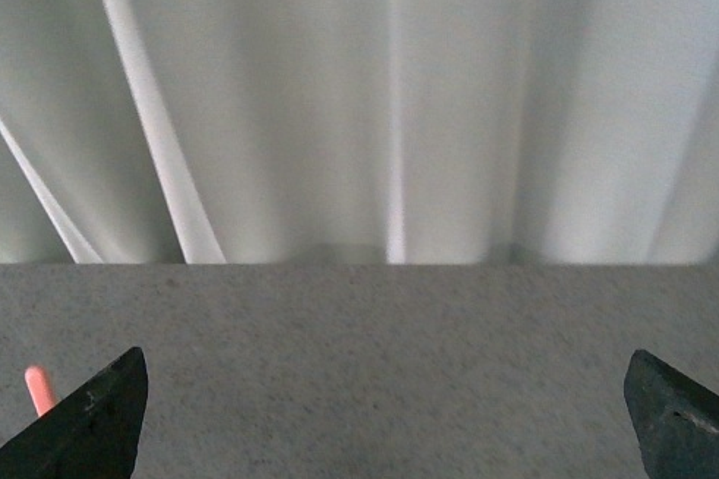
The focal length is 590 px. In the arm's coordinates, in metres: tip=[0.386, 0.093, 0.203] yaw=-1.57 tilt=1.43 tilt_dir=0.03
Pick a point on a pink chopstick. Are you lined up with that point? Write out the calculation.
Pink chopstick: at (37, 378)
Where the gripper would land if lowered vertically: below the picture
Error right in the picture ≈ -0.148 m
Error up in the picture ≈ 0.089 m
Picture right, in the arm's axes = (cos(yaw), sin(yaw)) = (cos(-1.57), sin(-1.57)) = (0.001, -1.000)
Picture up, in the arm's axes = (-sin(yaw), cos(yaw)) = (1.000, 0.001)
Move = error right × picture right + error up × picture up = -0.148 × (0.001, -1.000) + 0.089 × (1.000, 0.001) = (0.089, 0.148) m
Target = tip + move = (0.386, 0.093) + (0.089, 0.148) = (0.475, 0.241) m
Length of the move = √(0.089² + 0.148²) = 0.173 m
Lined up (within 0.02 m)? 0.173 ≥ 0.02, so no
